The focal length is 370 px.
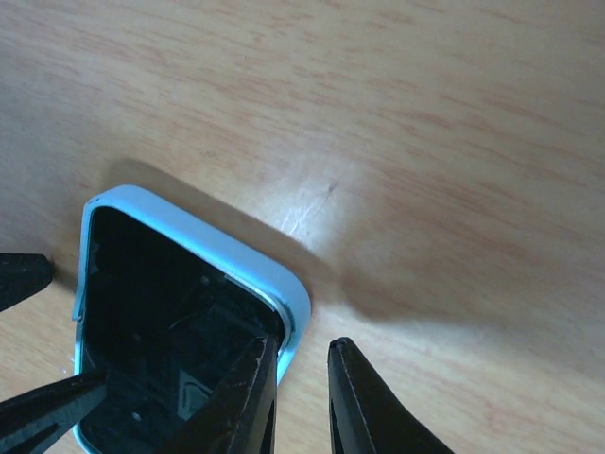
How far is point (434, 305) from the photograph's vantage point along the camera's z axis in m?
0.10

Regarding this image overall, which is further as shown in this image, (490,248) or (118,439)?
(118,439)

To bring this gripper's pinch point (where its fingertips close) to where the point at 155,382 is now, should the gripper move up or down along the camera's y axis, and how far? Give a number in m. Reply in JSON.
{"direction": "down", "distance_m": 0.022}

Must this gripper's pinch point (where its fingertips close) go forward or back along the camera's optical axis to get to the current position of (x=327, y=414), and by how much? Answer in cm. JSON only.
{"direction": "forward", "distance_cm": 3.0}

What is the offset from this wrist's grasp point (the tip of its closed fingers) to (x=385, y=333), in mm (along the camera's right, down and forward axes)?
(23, -3, 9)

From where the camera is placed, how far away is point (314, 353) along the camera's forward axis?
0.383 ft

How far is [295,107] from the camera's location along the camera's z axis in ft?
0.29

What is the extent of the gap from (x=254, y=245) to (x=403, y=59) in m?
0.06

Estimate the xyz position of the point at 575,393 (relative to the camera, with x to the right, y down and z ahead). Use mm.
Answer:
(68, 42, 91)

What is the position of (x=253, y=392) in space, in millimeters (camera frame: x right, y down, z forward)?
(-8, 30, 66)

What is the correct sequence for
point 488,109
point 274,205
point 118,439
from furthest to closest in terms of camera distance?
point 118,439
point 274,205
point 488,109

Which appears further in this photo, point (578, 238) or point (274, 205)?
point (274, 205)

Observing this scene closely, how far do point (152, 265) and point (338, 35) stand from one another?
0.259 feet

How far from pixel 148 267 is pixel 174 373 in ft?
0.13

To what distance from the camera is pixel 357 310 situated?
0.10m

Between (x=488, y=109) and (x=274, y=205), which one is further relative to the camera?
(x=274, y=205)

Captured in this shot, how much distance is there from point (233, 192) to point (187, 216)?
16 mm

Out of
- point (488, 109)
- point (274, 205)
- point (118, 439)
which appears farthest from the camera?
point (118, 439)

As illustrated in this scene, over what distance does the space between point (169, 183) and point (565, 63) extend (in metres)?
0.10

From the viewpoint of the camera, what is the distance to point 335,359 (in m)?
0.08

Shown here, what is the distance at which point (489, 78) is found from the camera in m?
0.07

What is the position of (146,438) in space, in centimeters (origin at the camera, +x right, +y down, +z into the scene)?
(-6.2, 8.6, 14.9)

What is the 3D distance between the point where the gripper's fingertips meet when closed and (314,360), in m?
0.03

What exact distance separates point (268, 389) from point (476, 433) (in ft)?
0.22

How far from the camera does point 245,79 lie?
9.0 centimetres

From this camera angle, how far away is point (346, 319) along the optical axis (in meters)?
0.11

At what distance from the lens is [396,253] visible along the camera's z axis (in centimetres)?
9.4
